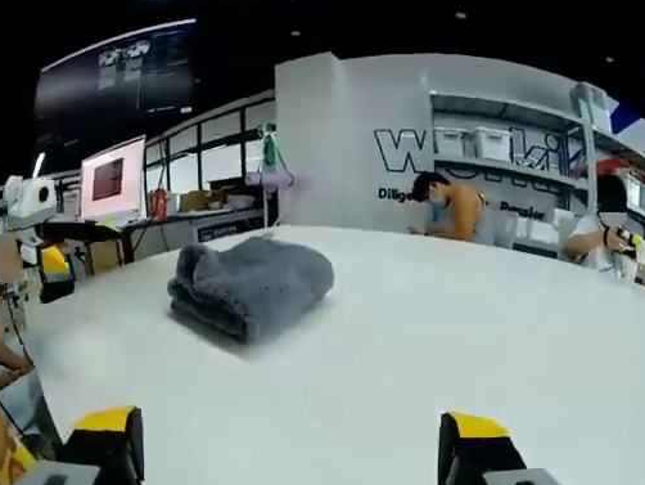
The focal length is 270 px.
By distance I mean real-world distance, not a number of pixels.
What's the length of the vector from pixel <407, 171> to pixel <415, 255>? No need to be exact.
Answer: They're about 82 inches apart.
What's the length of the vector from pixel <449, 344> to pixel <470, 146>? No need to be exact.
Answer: They're about 89 inches apart.
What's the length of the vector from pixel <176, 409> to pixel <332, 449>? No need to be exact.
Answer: They're about 5 inches apart.
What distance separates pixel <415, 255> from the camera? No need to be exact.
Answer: 26 inches or so.
